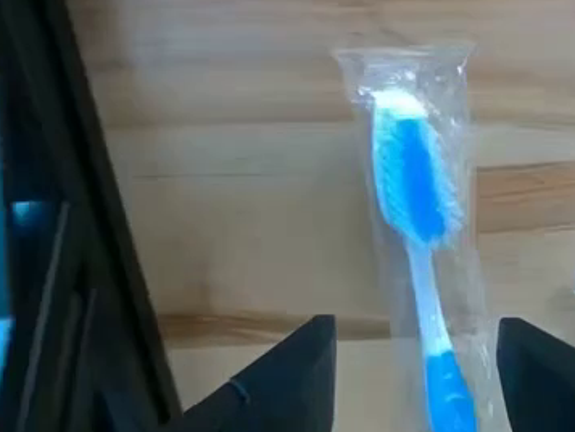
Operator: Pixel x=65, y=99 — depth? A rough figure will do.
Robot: Maybe 11 centimeters.
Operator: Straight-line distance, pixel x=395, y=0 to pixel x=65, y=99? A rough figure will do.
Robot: About 7 centimeters apart.
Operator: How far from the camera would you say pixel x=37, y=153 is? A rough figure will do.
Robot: About 10 centimeters.
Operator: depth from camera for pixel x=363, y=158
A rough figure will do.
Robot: Depth: 12 centimeters.
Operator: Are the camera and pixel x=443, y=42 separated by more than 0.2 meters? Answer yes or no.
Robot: no
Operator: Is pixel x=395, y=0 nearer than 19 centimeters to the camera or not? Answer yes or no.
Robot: yes
